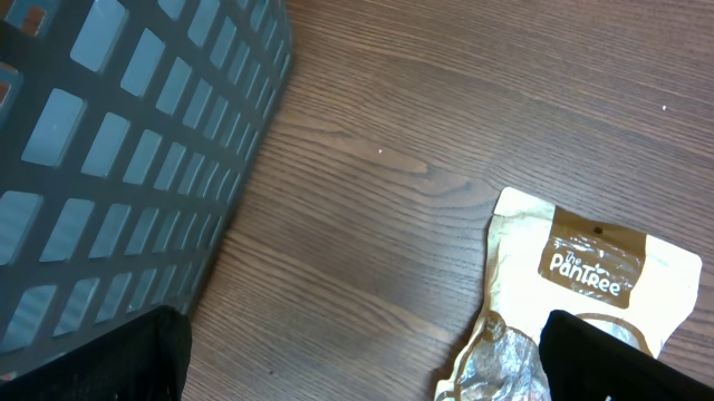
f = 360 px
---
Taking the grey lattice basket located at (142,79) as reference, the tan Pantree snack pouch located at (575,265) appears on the right side in the photo.
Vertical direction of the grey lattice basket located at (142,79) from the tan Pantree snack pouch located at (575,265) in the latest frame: up
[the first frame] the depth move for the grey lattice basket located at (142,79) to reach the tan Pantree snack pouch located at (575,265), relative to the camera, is farther
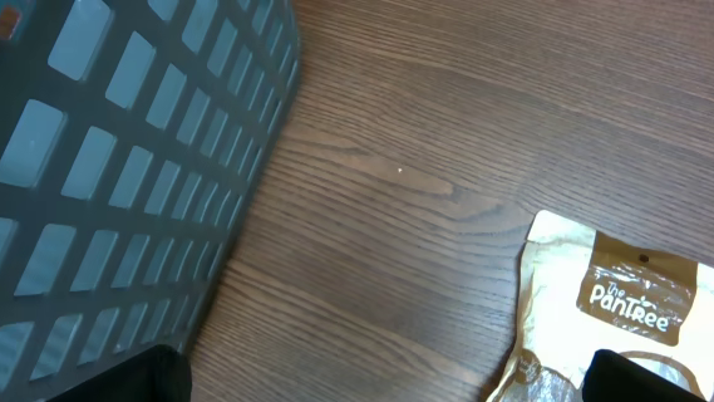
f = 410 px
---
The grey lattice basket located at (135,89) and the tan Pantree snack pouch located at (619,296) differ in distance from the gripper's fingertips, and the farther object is the tan Pantree snack pouch.
